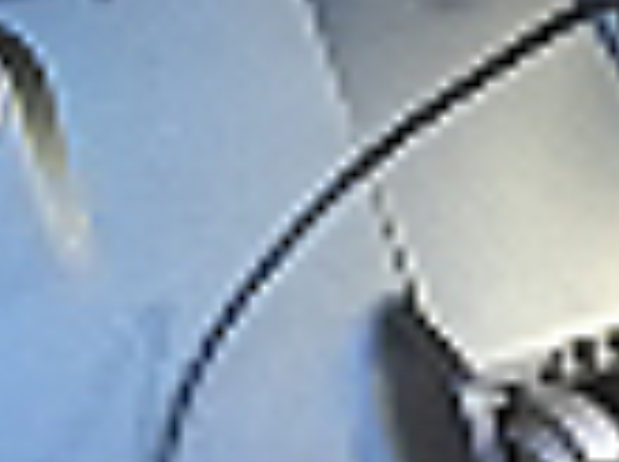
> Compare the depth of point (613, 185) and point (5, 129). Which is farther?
Point (613, 185).
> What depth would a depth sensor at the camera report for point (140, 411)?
0.411 metres.
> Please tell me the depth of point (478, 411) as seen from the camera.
0.391 metres.
